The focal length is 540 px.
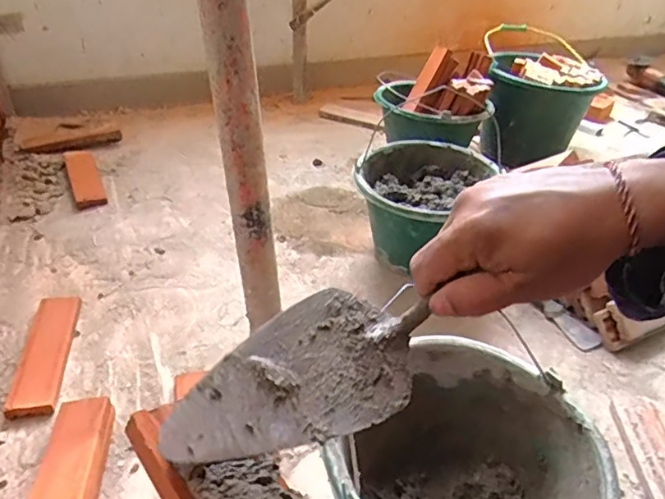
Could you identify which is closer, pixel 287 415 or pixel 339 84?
pixel 287 415

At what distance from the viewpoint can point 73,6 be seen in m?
1.395

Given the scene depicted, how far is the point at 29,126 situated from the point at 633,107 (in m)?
1.699

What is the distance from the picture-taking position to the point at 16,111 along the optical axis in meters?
1.462

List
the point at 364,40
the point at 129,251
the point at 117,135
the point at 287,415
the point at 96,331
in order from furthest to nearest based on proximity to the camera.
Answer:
the point at 364,40 → the point at 117,135 → the point at 129,251 → the point at 96,331 → the point at 287,415

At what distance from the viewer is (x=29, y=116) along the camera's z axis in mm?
1479

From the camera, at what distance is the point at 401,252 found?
936 millimetres

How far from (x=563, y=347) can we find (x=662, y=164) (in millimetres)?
618

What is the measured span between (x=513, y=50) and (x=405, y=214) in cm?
77.6

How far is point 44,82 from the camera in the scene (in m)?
1.464

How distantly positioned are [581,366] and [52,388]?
76.3 cm

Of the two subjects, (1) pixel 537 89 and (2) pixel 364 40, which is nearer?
(1) pixel 537 89

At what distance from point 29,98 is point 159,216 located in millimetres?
687

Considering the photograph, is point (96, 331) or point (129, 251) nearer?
point (96, 331)

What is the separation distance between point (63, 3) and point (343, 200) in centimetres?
91.3

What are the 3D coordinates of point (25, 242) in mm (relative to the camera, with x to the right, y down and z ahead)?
(-579, -13, 1011)

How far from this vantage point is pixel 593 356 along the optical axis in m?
0.826

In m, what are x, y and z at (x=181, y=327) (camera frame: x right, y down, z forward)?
(-0.240, 0.124, 0.850)

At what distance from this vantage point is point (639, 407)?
2.419 ft

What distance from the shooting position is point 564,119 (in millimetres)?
1256

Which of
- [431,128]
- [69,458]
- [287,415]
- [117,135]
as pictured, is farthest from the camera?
[117,135]

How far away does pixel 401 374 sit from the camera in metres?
0.332

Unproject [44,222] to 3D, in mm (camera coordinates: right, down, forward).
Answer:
(-572, -55, 1067)
